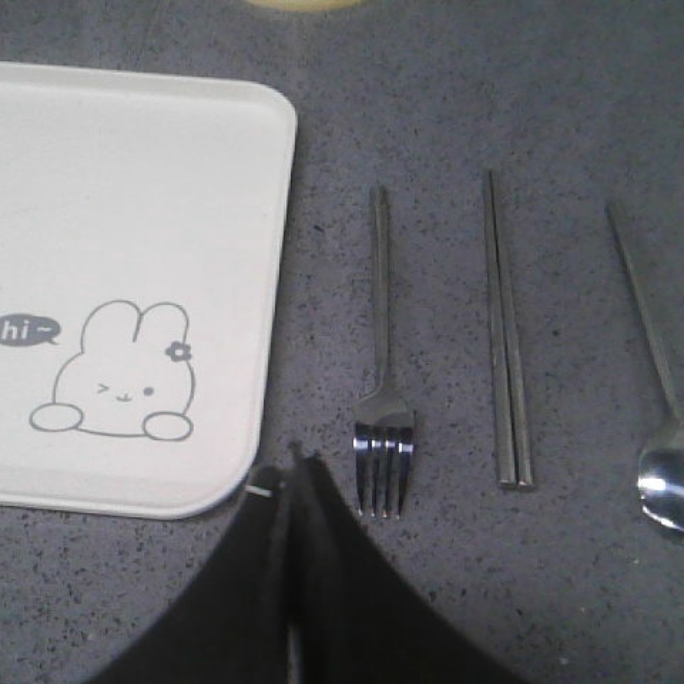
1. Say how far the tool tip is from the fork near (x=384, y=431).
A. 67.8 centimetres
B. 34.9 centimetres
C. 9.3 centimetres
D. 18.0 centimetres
D. 18.0 centimetres
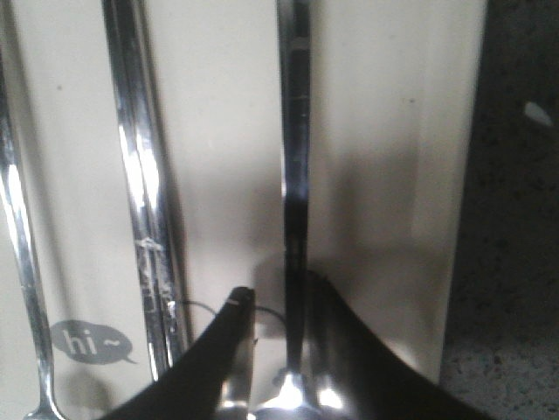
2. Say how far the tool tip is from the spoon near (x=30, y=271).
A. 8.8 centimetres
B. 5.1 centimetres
A. 8.8 centimetres
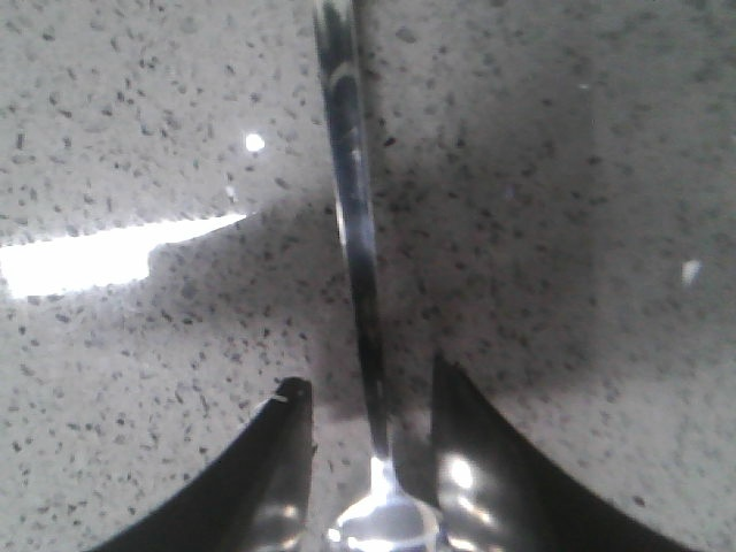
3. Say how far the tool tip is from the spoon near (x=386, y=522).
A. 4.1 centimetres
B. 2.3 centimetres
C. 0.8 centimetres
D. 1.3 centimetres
A. 4.1 centimetres
